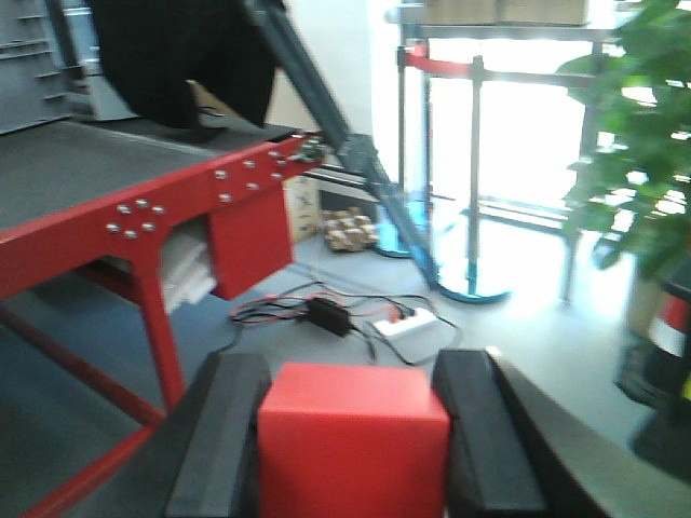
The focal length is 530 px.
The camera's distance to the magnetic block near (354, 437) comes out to 0.09 meters.
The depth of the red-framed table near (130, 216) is 1.03 meters.
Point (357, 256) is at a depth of 2.31 meters.
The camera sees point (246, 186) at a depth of 1.25 meters.
